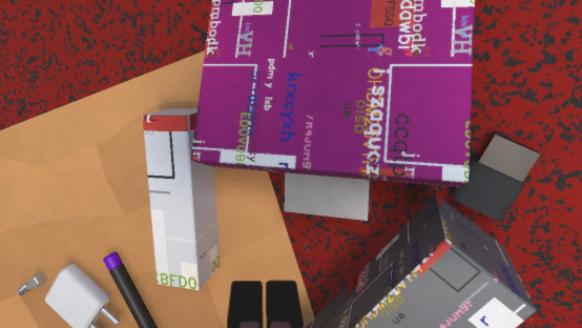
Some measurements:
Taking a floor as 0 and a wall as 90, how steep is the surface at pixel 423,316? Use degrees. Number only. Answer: 0
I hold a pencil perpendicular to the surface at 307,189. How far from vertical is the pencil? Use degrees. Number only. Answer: 0
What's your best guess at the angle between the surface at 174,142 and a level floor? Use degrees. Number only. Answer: 0
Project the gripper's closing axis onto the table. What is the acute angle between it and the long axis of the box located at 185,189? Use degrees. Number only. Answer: 88
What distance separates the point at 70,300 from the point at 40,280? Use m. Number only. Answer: 0.038
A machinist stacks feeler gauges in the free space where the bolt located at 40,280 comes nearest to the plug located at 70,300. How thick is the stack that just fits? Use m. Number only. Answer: 0.010
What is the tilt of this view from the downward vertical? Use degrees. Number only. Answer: 20
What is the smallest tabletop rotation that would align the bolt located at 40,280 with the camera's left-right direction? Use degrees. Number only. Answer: 35
